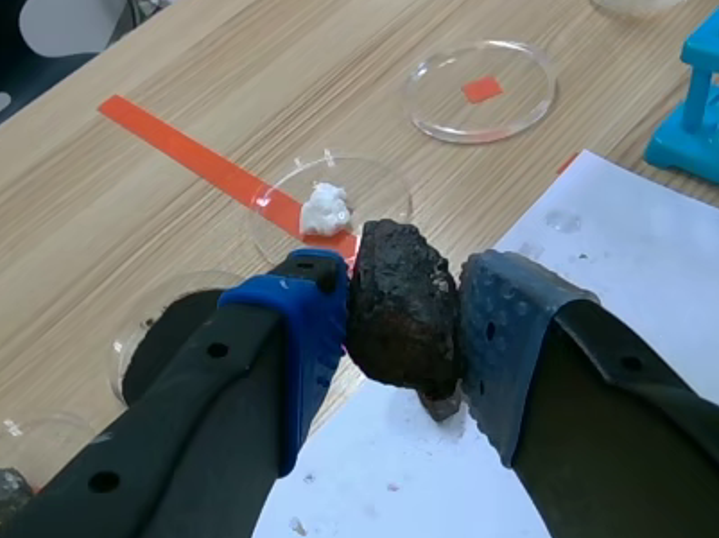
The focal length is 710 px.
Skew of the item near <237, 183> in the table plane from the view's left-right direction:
43 deg
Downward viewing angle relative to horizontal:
50 deg
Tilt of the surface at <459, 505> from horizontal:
1 deg
